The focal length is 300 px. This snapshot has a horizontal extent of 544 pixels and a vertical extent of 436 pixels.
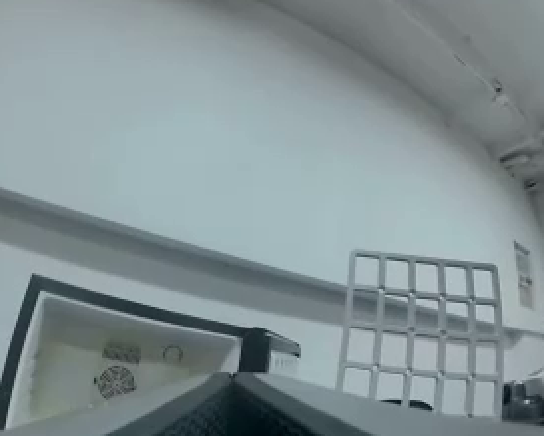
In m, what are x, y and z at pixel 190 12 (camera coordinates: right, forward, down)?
(-0.419, 1.425, -1.130)

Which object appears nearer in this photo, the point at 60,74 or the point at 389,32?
the point at 60,74

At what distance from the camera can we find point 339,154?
5.143 feet

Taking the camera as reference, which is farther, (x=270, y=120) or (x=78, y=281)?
(x=270, y=120)

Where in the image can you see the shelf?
(421,327)

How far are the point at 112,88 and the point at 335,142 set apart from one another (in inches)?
43.98

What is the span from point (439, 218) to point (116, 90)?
1949mm

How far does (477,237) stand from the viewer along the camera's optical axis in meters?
2.04

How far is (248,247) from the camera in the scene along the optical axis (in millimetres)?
1162

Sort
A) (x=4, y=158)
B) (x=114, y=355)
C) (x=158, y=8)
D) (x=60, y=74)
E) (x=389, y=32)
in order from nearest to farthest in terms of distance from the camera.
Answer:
(x=114, y=355)
(x=4, y=158)
(x=60, y=74)
(x=158, y=8)
(x=389, y=32)

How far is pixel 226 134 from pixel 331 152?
0.57 metres

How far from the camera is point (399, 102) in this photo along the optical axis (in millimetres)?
2060

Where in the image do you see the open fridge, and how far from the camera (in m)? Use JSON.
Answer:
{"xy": [124, 361], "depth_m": 0.609}

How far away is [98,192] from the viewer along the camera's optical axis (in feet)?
3.11

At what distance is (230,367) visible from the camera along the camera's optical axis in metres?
0.56

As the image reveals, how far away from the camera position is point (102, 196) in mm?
951

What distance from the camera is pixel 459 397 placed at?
1.64 m

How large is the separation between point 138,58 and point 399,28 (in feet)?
5.52

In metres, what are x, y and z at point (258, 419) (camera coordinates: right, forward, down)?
(-0.003, 0.087, 0.066)
